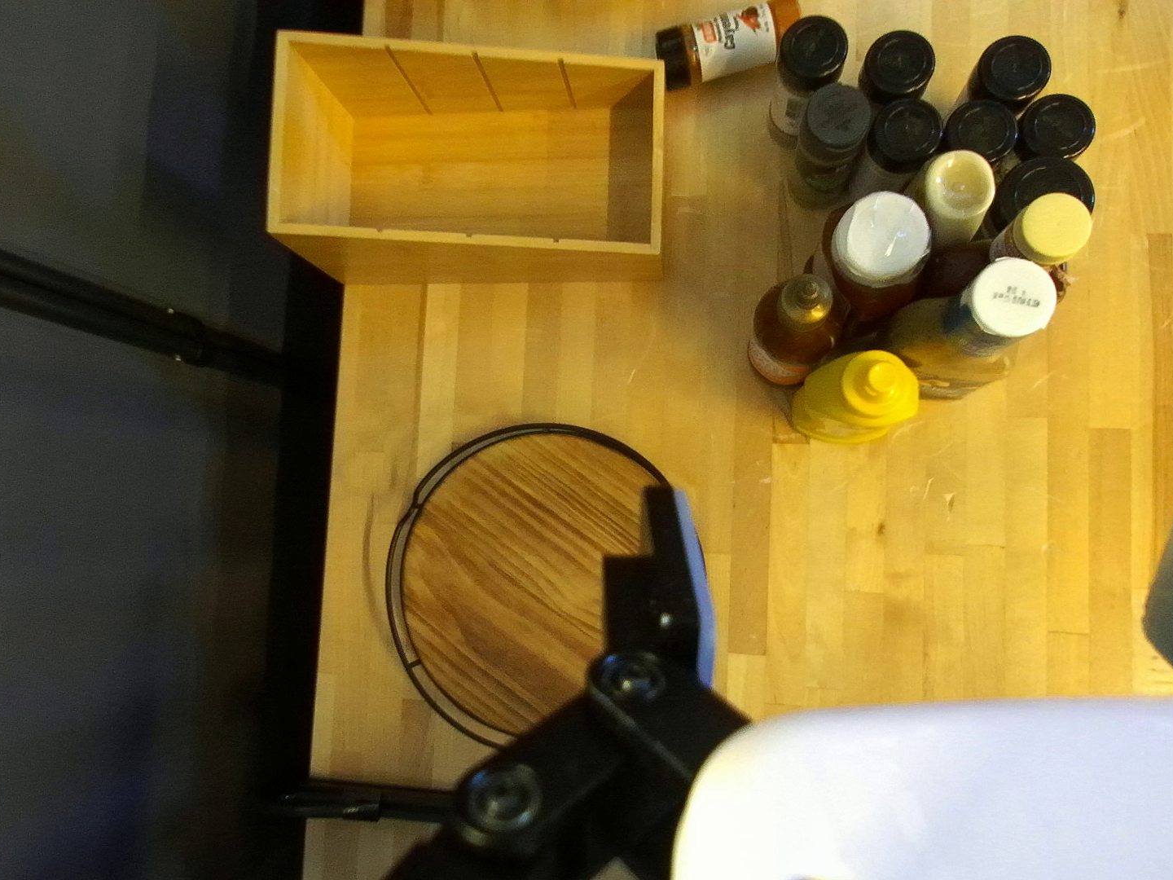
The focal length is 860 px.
Prompt: Looking at the picture, what's the actual width of the white cap seen at (884, 231)?
Response: 5.3 cm

